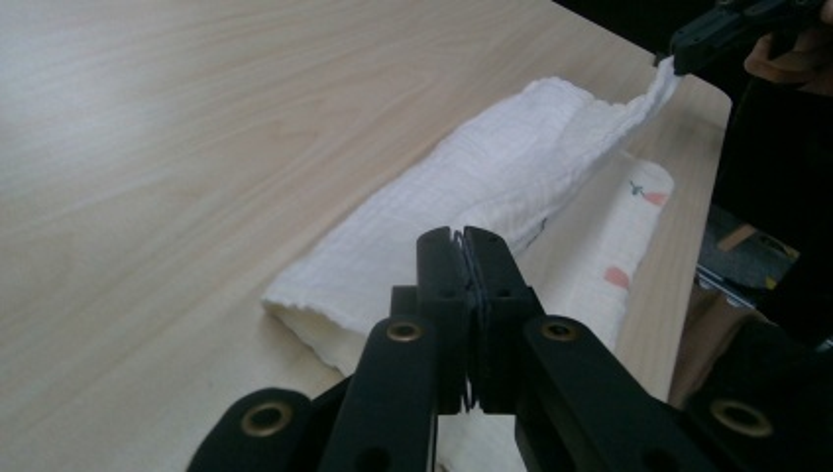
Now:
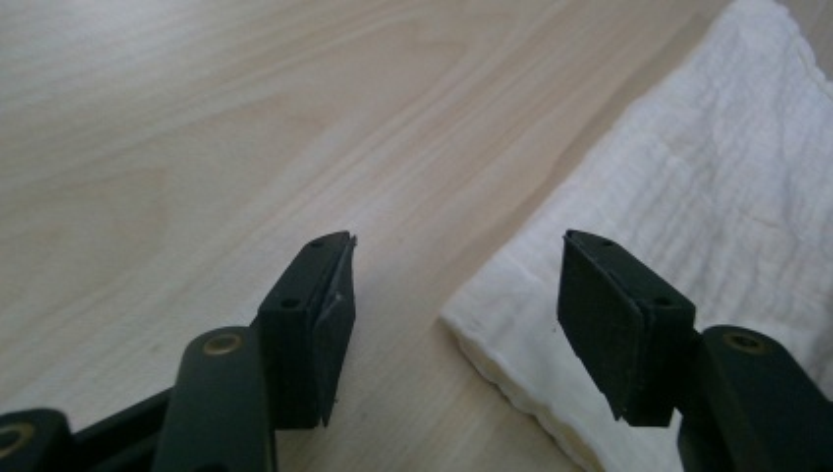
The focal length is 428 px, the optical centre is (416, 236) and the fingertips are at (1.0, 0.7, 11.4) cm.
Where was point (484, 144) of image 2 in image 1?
[325, 198]
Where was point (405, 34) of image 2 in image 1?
[271, 129]
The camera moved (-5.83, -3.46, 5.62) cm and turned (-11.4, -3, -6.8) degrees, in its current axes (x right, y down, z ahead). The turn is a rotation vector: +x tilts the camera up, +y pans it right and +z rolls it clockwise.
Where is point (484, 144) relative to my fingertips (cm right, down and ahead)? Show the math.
Match in image 1: (325, 198)
Lens distortion: small
With the camera's turn undone = (325, 198) rotated by (11.4, 3, 6.8) degrees = (355, 101)
Shift in x = 355 - 484 = -129 px
Pixels from centre = 355 - 416 = -61 px
Depth = (focal length × move right - pixels from centre × move ahead) / shift = (428 × (-5.83) - (-61) × 5.62) / (-129) = (-2495.24 - (-342.82)) / (-129) = -2152.42 / (-129) = 16.7 cm
Right of the camera = (x - centre x) × depth / focal length = (484 - 416) × 16.7 / 428 = 2.7 cm
Down from the camera = (y - centre y) × depth / focal length = (144 - 236) × 16.7 / 428 = -3.6 cm
From the fingertips = (right, down, depth) - fingertips = (2.7, -3.6, 16.7) - (1.0, 0.7, 11.4) = (1.7, -4.3, 5.3) cm
If I closed now, would that point be between the fingertips? no
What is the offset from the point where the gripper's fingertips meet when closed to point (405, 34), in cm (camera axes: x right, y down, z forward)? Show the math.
Match in image 1: (271, 129)
Lens distortion: small
With the camera's turn undone = (271, 129) rotated by (11.4, 3, 6.8) degrees = (305, 19)
Shift in x = 305 - 405 = -100 px
Pixels from centre = 305 - 416 = -111 px
Depth = (focal length × move right - pixels from centre × move ahead) / shift = (428 × (-5.83) - (-111) × 5.62) / (-100) = (-2495.24 - (-623.82)) / (-100) = -1871.42 / (-100) = 18.7 cm
Right of the camera = (x - centre x) × depth / focal length = (405 - 416) × 18.7 / 428 = -0.5 cm
Down from the camera = (y - centre y) × depth / focal length = (34 - 236) × 18.7 / 428 = -8.8 cm
From the fingertips = (right, down, depth) - fingertips = (-0.5, -8.8, 18.7) - (1.0, 0.7, 11.4) = (-1.5, -9.5, 7.3) cm
If I closed now, would that point be between the fingertips? no
